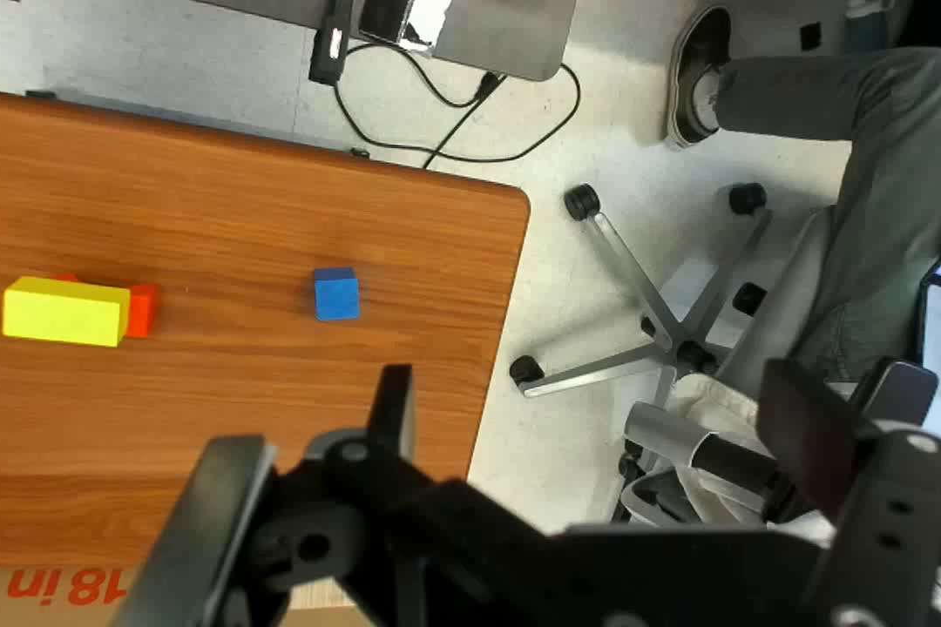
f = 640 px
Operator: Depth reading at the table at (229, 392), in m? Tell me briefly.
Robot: Along the camera's viewing axis, the table is 0.479m out.
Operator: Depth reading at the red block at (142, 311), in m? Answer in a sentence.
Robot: Along the camera's viewing axis, the red block at (142, 311) is 0.417m out.
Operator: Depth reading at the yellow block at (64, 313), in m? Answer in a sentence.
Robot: Along the camera's viewing axis, the yellow block at (64, 313) is 0.371m out.
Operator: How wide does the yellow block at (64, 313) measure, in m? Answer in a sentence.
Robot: The span of the yellow block at (64, 313) from edge to edge is 0.036m.
